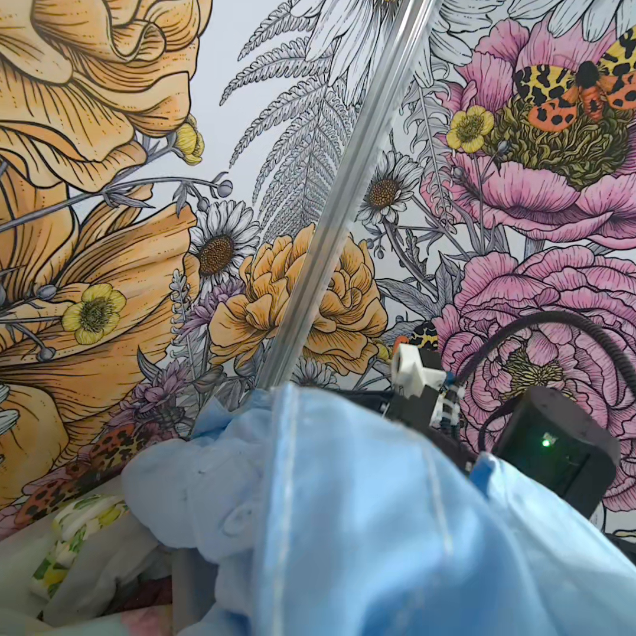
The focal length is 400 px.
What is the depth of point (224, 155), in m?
0.433
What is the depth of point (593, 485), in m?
0.257
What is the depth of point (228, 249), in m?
0.507
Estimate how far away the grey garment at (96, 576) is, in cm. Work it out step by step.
Physical size ≈ 4.9 cm
Endpoints: (78, 552), (113, 598)
Size in pixels = √((113 − 78)² + (598 − 552)²) = 58 px
Distance from the camera = focal length × physical size ÷ size in pixels = 400 × 4.9 ÷ 58 = 33.8 cm
